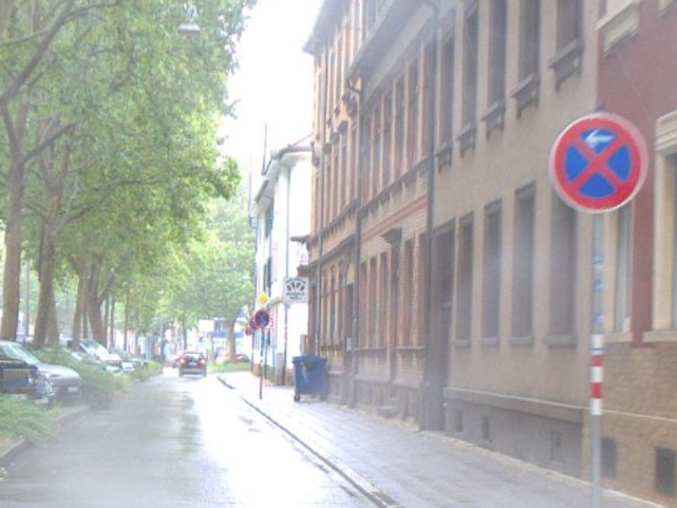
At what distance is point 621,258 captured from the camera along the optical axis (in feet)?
60.8

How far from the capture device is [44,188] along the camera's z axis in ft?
187

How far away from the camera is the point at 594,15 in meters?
19.8

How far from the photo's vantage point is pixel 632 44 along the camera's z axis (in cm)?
1799

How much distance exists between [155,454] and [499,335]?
5.43 m

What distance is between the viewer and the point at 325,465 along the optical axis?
21396mm

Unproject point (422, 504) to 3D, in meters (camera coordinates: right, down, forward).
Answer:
(0.79, 2.25, 16.05)

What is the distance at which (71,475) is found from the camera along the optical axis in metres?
19.1

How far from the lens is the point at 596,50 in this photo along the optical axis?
19552 mm

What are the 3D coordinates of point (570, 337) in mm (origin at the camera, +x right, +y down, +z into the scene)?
(2664, 922, 19881)

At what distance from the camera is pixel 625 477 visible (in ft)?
57.1

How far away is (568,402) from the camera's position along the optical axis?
19836 millimetres

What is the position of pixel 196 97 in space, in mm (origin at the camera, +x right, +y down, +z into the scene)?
(-4565, -4782, 54908)
